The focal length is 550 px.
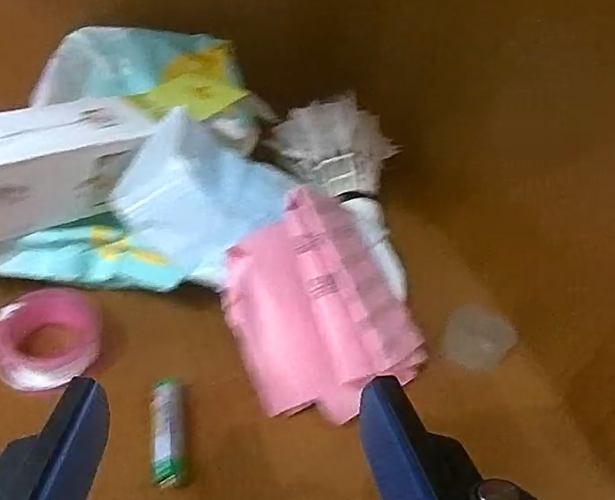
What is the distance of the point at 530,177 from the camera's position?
0.243 meters

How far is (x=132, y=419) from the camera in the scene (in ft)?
0.639

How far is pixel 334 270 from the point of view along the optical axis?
0.201m

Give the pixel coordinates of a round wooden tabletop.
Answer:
(549, 433)

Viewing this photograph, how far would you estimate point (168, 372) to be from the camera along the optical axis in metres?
0.215

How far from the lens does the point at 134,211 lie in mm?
212

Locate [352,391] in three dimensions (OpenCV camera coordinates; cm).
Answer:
(1.6, 5.0, 19.1)

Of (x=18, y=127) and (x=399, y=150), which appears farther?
(x=399, y=150)

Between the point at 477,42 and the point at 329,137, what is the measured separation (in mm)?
99

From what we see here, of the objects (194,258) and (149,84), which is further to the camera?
(149,84)

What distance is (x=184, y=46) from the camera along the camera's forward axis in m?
0.355

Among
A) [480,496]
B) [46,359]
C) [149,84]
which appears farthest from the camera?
[149,84]

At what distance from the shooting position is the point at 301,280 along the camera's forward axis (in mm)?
198

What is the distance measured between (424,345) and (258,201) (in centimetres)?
10.0

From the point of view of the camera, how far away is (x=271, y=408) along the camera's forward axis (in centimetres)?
19.9

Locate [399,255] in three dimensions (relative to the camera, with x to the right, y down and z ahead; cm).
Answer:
(5.0, 0.3, 29.8)

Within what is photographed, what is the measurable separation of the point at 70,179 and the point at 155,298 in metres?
0.068

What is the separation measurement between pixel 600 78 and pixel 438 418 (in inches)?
5.94
